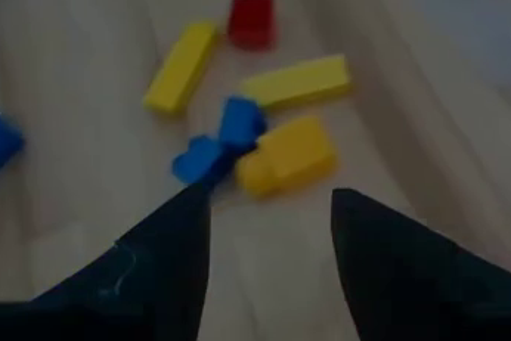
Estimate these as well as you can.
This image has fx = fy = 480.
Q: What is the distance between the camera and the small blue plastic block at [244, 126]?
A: approx. 30.2 centimeters
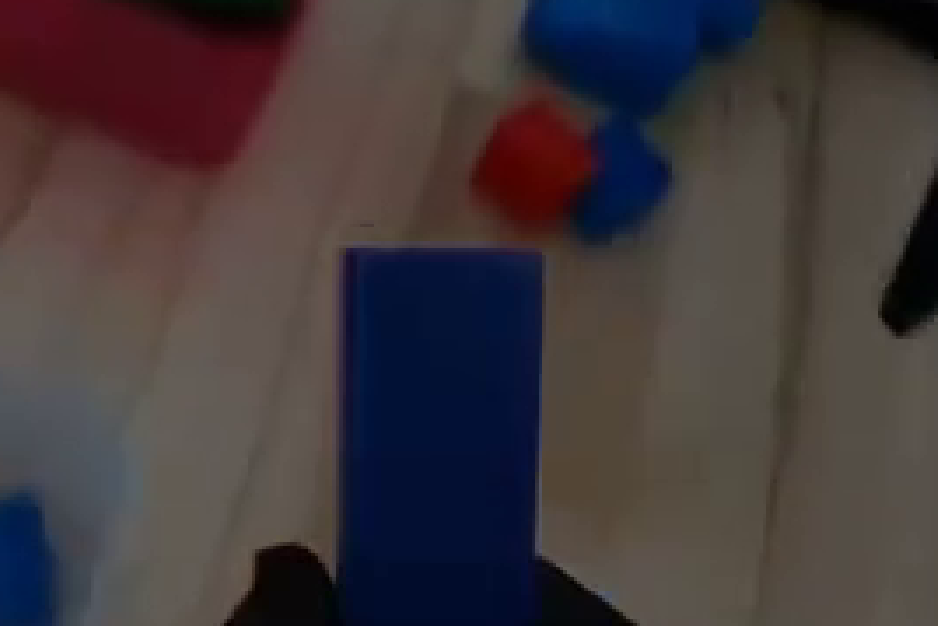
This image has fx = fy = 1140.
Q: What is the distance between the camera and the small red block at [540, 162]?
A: approx. 36.4 centimeters
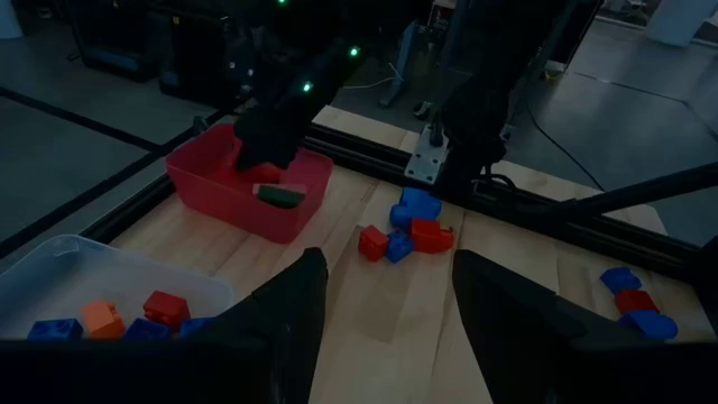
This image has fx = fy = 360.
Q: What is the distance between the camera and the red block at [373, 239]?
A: approx. 44.3 centimeters
